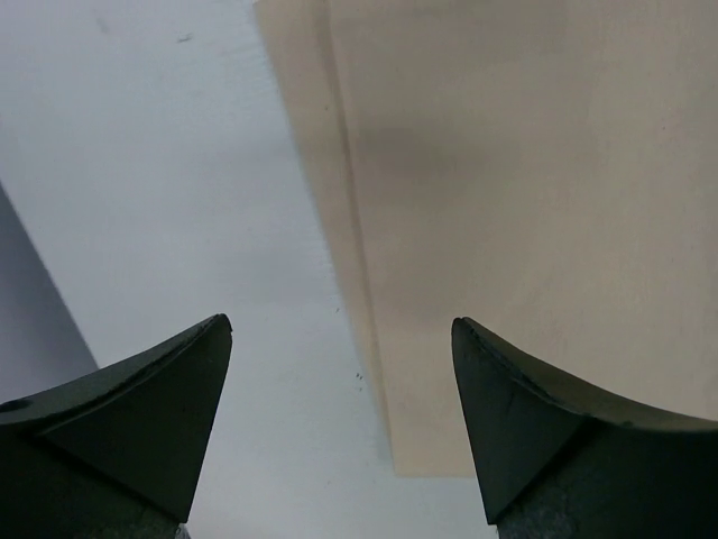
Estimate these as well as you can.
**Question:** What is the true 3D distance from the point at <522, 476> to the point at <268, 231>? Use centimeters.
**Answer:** 19.3 cm

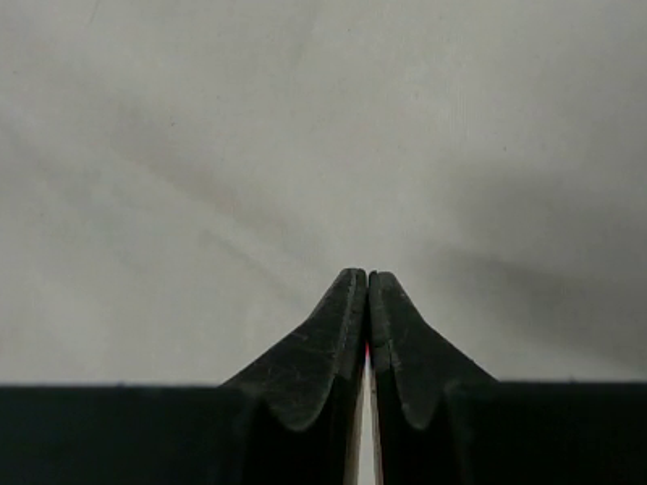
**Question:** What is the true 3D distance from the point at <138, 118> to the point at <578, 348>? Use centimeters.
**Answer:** 16.5 cm

